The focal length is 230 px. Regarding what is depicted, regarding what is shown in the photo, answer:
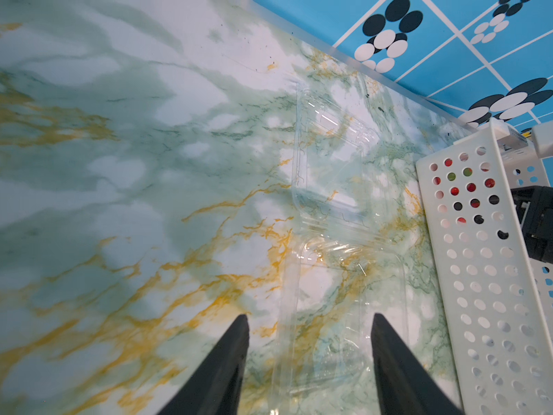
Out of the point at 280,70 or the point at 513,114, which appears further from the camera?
the point at 513,114

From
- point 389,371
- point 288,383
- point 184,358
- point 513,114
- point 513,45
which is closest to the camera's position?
point 389,371

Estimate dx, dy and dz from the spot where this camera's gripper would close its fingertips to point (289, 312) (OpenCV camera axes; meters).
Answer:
(-0.003, 0.017, 0.055)

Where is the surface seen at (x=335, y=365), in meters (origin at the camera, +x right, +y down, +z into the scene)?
(0.042, 0.101, 0.161)

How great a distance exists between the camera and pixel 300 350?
151 millimetres

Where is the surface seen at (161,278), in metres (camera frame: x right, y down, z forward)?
(-0.055, 0.032, 0.123)

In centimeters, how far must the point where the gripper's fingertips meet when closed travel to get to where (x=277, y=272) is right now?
5.7

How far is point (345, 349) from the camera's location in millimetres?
167

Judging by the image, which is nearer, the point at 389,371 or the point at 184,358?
the point at 389,371

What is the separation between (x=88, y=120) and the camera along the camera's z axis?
0.393 ft

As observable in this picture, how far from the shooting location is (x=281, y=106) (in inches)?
6.93

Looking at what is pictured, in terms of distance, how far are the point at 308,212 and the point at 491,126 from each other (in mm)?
195

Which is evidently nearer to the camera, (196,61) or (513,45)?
(196,61)

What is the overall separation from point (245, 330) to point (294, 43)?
8.10 inches

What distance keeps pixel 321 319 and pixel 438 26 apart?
0.313m

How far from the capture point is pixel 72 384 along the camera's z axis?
0.344 ft

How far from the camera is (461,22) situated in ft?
0.747

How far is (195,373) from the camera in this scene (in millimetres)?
70

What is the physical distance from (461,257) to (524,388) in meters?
0.104

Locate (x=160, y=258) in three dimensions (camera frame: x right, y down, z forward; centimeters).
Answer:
(-5.6, 2.3, 12.4)

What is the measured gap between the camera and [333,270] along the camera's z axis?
0.174 metres

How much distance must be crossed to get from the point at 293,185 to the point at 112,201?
10.3 centimetres

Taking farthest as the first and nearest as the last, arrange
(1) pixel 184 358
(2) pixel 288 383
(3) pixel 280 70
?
1. (3) pixel 280 70
2. (2) pixel 288 383
3. (1) pixel 184 358

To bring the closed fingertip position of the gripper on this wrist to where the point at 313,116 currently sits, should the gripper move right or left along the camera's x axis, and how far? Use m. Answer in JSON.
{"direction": "right", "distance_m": 0.020}

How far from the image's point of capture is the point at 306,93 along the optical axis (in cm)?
19.1

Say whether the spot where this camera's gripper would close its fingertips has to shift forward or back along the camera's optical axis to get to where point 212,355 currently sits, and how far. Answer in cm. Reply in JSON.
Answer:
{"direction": "back", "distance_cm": 2.1}
